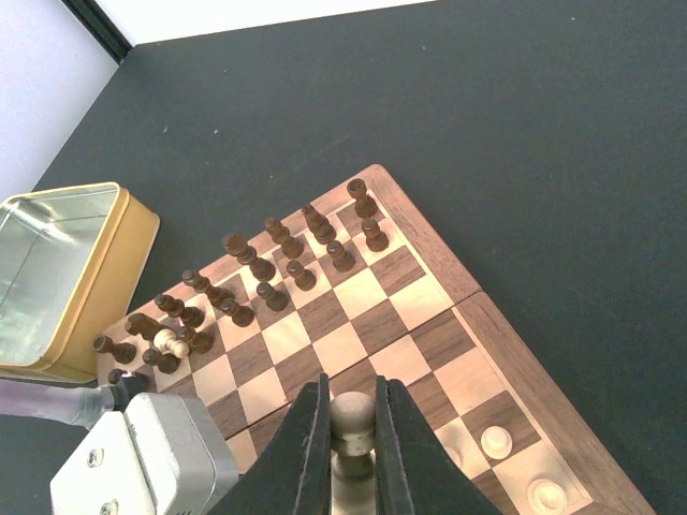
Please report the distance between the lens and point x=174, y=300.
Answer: Point x=174, y=300 is at a depth of 30.7 cm.
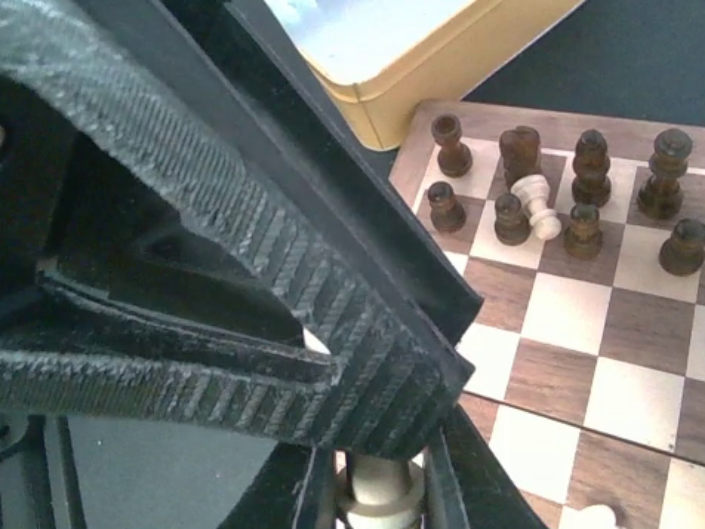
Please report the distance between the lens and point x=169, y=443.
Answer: Point x=169, y=443 is at a depth of 29.5 cm.
